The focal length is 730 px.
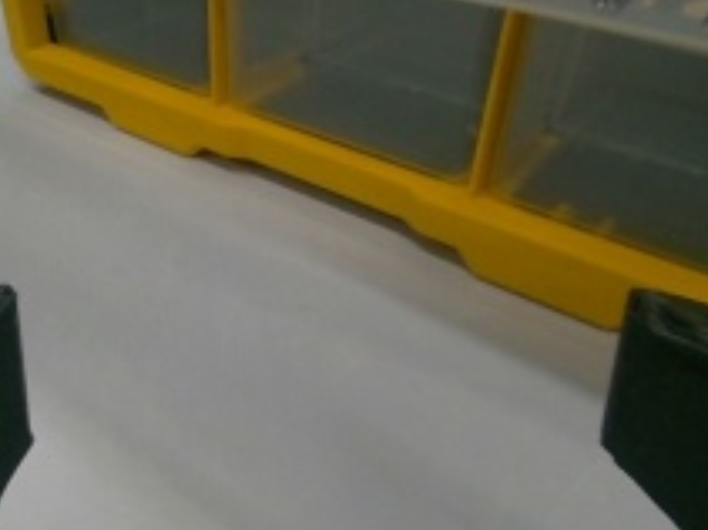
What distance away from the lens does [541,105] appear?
238 mm

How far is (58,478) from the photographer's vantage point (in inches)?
7.27

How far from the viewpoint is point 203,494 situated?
0.18 metres

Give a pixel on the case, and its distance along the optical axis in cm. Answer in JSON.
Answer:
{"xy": [488, 223], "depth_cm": 25.5}

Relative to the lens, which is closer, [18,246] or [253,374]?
[253,374]

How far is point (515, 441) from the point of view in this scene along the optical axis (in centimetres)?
21.1

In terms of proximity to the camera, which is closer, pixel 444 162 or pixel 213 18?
pixel 444 162

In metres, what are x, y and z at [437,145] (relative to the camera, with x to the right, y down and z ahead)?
(0.028, -0.042, 0.266)

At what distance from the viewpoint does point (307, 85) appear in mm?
287

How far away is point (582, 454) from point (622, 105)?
10.1 centimetres

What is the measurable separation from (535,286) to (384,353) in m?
0.06

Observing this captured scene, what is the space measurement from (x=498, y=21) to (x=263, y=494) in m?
0.15

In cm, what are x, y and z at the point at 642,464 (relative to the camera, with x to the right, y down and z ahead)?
(3.7, 2.6, 9.8)

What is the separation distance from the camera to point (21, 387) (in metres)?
0.09

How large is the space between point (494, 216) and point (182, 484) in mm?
137

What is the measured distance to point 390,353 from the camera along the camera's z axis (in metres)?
0.24

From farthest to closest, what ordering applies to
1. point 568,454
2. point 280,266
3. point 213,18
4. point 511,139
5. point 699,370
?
point 213,18, point 280,266, point 511,139, point 568,454, point 699,370

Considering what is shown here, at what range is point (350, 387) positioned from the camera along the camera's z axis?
22.2 centimetres
